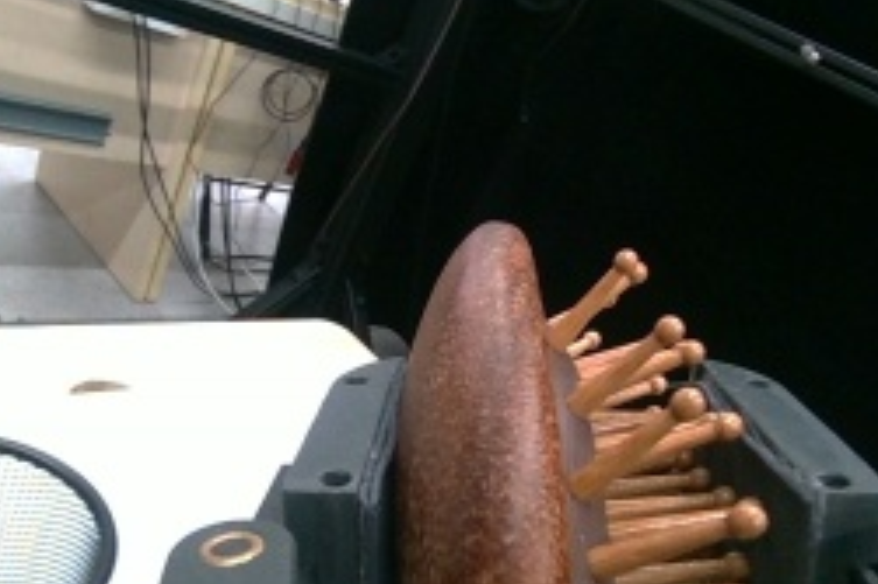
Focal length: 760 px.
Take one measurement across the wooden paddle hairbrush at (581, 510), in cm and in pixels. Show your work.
Actual size: about 4.0 cm
Opposite edges: (400, 510), (760, 510)
Apparent size = 760 - 400 = 360 px
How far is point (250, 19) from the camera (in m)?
1.131
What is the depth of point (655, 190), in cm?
130.8
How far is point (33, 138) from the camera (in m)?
1.333
